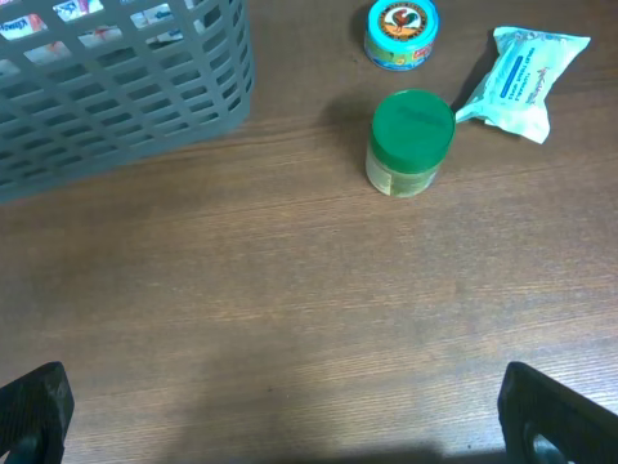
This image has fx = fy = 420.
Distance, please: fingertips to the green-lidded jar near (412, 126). 28.8 centimeters.
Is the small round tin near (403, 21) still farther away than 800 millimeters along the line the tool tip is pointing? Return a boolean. False
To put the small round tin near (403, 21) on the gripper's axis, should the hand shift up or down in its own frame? Up.
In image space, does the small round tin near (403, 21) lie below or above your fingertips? Above.
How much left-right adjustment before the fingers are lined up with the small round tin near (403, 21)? Right: 11.7 centimeters.
